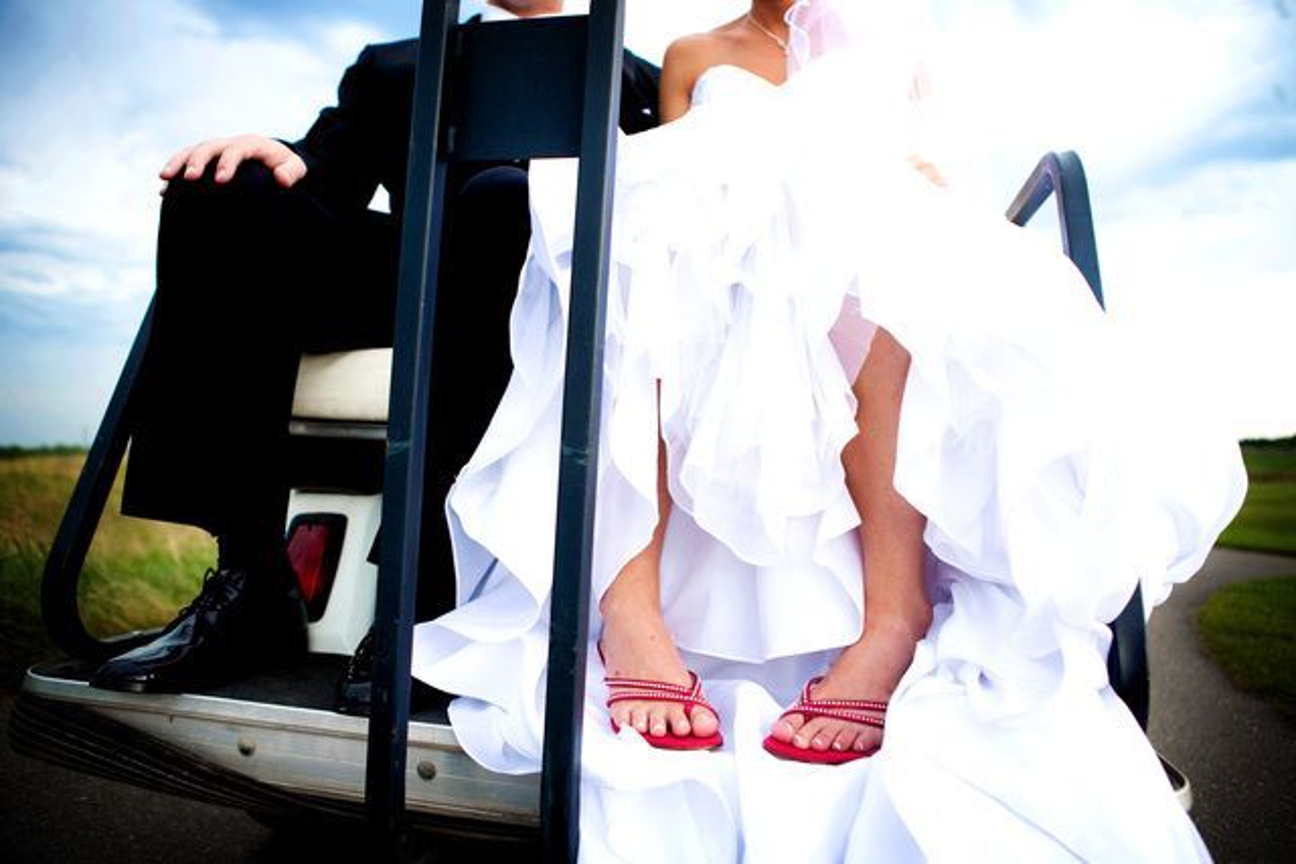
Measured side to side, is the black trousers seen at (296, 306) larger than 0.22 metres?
yes
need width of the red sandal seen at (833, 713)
0.08 metres
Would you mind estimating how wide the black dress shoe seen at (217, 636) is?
0.11 metres
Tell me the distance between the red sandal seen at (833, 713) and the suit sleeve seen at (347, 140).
1.05 metres
